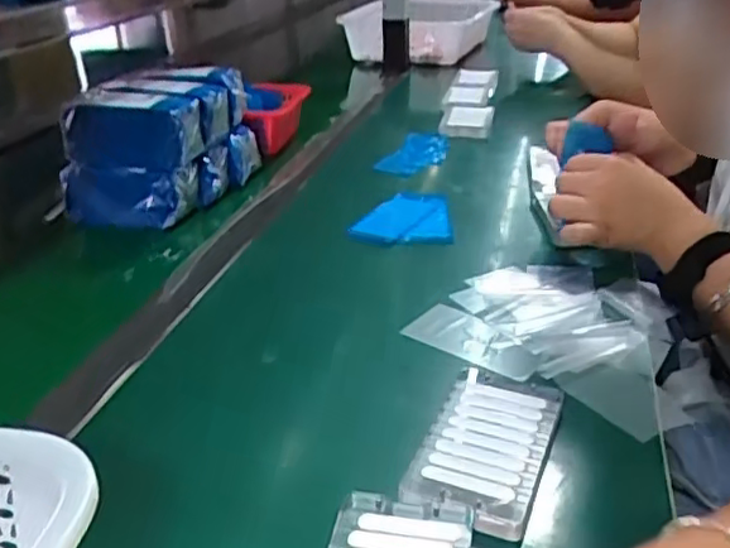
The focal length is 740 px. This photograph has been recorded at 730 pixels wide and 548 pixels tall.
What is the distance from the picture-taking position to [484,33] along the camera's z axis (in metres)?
1.52

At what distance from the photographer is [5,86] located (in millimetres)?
1520

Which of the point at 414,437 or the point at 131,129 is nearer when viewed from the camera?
the point at 414,437

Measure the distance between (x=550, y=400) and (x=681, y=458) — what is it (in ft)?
0.61

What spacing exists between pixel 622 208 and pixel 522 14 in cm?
68.9

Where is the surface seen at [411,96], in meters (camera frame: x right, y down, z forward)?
(0.078, -0.301, 1.246)

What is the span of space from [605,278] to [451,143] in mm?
361

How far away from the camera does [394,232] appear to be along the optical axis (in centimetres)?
69.5

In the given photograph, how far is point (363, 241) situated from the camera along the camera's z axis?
0.69 m

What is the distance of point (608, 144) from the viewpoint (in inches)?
27.60

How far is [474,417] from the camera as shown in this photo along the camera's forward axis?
17.47 inches

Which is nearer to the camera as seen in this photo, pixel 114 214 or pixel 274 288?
pixel 274 288

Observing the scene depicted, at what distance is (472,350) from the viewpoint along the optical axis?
20.63 inches

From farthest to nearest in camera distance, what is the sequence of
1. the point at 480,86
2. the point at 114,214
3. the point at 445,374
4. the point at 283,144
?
the point at 480,86 > the point at 283,144 > the point at 114,214 > the point at 445,374

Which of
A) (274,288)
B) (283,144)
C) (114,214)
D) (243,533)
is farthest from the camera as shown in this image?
(283,144)

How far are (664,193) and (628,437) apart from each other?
259mm

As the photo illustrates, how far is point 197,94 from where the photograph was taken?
2.385 feet

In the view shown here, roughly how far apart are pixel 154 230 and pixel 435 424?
412mm

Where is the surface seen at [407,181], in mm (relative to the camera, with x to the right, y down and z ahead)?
(47, -102, 810)

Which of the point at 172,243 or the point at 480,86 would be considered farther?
the point at 480,86

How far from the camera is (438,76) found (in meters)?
1.28

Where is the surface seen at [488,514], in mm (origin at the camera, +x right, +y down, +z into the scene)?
(64, 125, 382)

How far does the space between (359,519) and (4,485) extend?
0.545 feet
